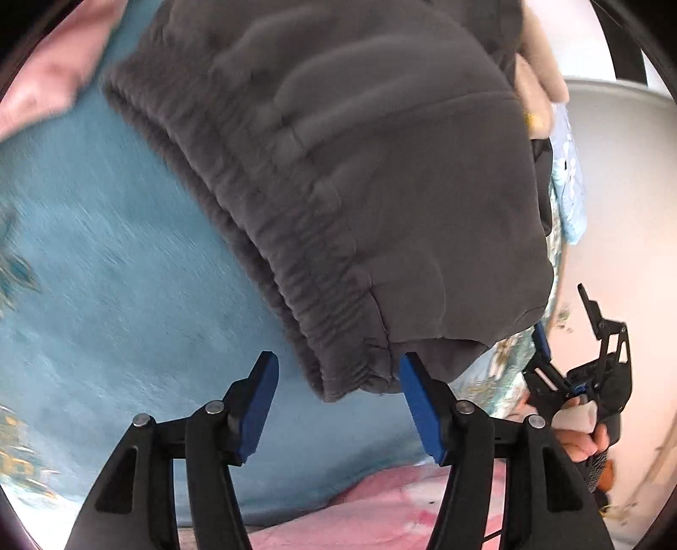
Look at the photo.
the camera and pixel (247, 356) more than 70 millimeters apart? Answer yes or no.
Yes.
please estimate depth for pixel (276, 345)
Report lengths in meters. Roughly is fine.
Roughly 0.15 meters.
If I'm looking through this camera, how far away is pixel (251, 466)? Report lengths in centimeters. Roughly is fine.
Roughly 15 centimeters.
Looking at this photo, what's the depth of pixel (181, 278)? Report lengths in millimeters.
Roughly 113 millimeters.
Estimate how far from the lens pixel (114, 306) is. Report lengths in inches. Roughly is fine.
Roughly 4 inches.
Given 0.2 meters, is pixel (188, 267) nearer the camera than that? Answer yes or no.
Yes.
